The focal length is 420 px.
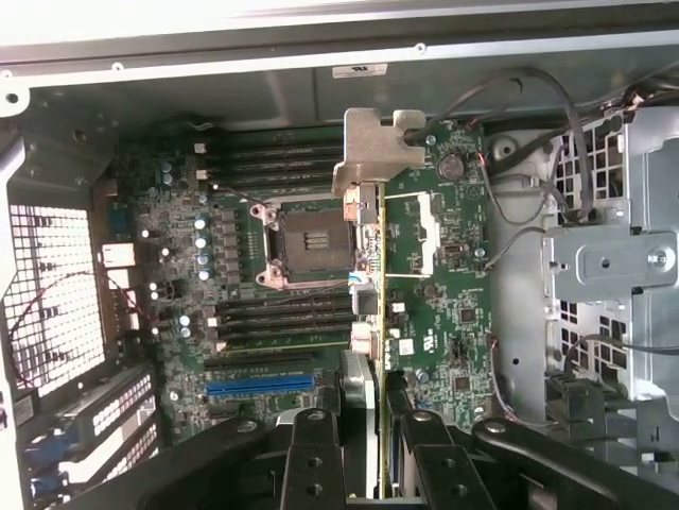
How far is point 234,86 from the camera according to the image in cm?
24.2

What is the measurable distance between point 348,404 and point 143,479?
67 millimetres

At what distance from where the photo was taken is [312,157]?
336 mm

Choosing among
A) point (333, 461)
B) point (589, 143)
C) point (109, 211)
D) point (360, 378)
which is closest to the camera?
point (333, 461)

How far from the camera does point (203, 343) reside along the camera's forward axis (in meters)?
0.348

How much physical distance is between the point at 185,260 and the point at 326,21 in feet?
0.734

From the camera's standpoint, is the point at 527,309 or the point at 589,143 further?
the point at 527,309

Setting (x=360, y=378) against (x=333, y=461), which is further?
(x=360, y=378)

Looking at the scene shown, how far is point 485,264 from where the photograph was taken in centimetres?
33.6

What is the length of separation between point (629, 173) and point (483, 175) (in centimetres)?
9.6

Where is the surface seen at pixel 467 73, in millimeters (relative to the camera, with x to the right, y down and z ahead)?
(74, -107, 239)

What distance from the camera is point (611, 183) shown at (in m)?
0.284

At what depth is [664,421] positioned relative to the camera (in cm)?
27.9

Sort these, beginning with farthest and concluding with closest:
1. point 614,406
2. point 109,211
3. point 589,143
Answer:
1. point 109,211
2. point 589,143
3. point 614,406

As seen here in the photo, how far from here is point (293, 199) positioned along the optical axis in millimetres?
340

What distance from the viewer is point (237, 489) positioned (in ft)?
0.307

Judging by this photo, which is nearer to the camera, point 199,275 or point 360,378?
point 360,378

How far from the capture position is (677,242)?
27.1cm

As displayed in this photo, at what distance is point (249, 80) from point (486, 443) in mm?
214

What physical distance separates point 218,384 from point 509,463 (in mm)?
296

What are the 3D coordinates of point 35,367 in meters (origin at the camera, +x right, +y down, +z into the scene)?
(-0.171, 0.060, 0.233)

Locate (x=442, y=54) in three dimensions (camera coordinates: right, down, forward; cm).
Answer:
(4.8, -9.5, 19.2)

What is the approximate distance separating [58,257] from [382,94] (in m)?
0.232
